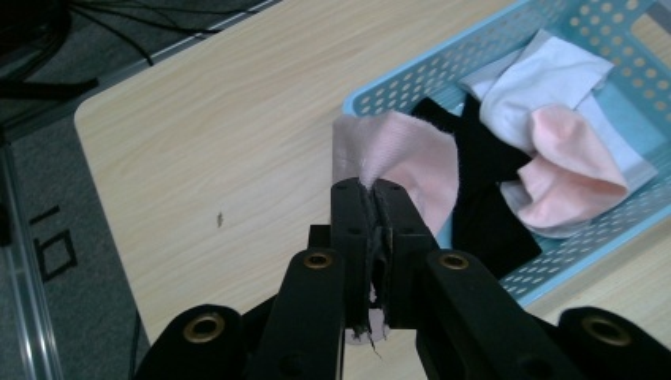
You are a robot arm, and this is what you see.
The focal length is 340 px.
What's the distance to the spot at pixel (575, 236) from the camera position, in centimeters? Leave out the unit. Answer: 31.1
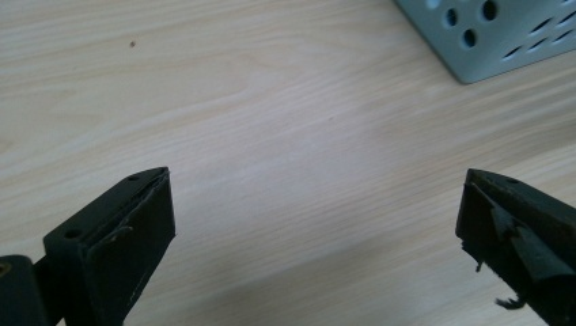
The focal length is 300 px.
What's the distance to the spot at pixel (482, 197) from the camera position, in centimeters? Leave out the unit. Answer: 7.7
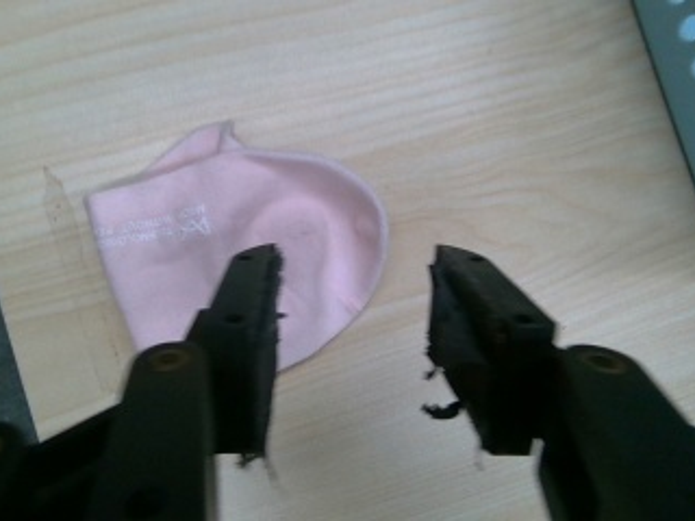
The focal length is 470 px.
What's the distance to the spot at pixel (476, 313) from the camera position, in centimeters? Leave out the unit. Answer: 8.6
